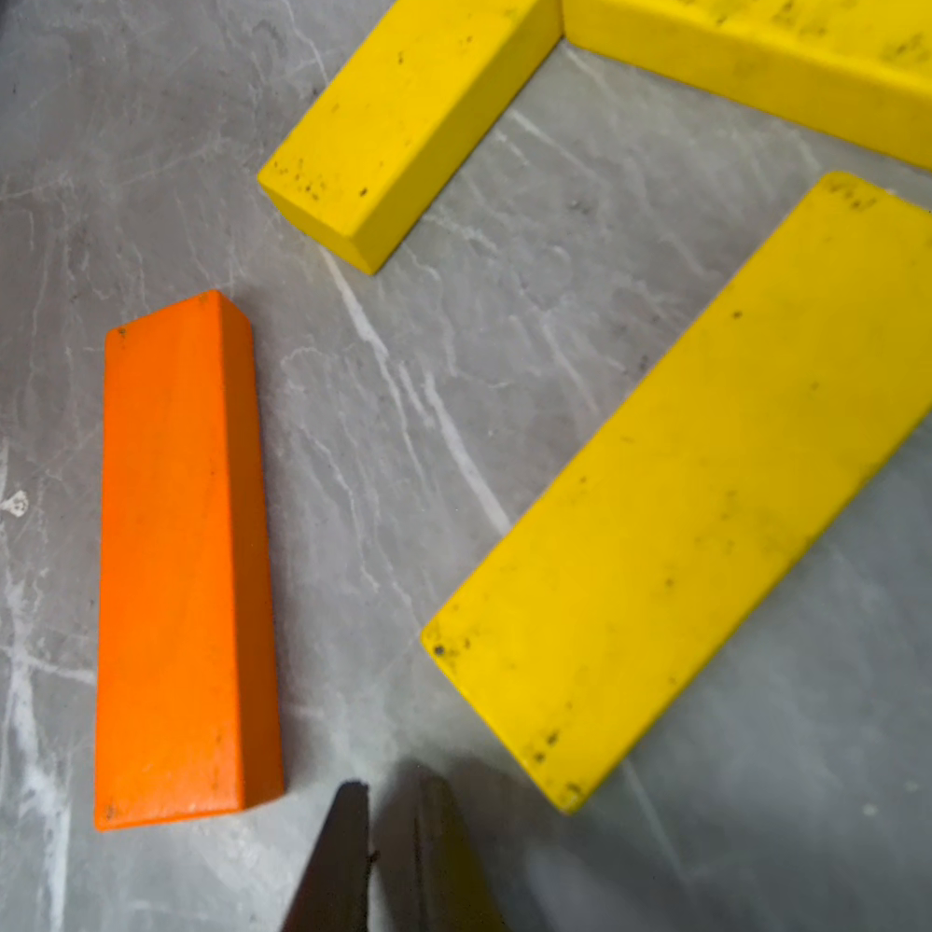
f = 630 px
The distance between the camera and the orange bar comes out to 11.2 centimeters.
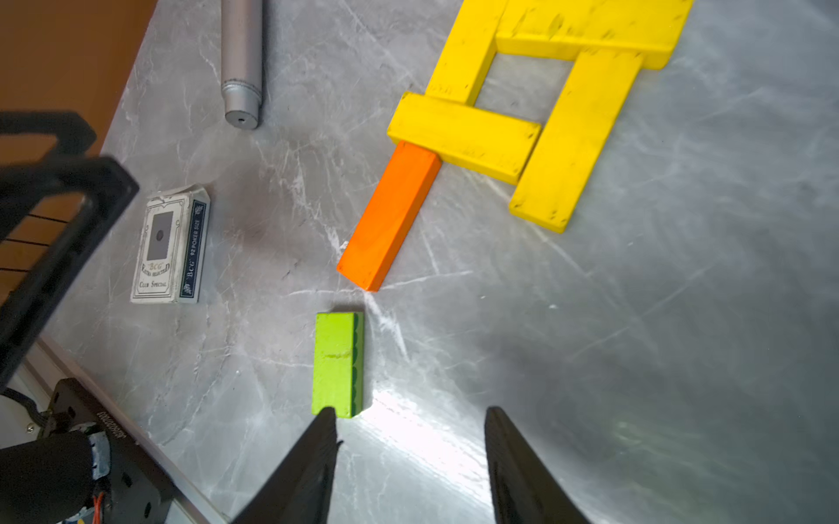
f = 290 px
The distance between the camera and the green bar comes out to 18.3 centimeters.
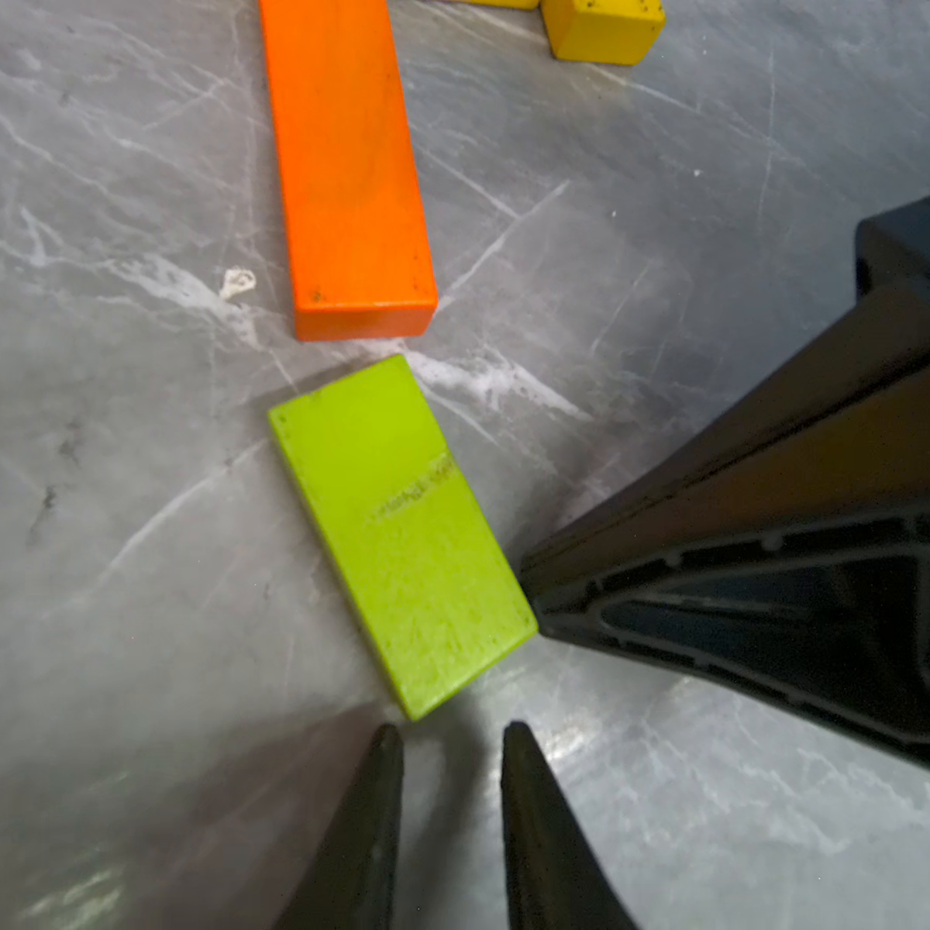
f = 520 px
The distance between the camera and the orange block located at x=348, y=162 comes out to 11.0 centimeters.
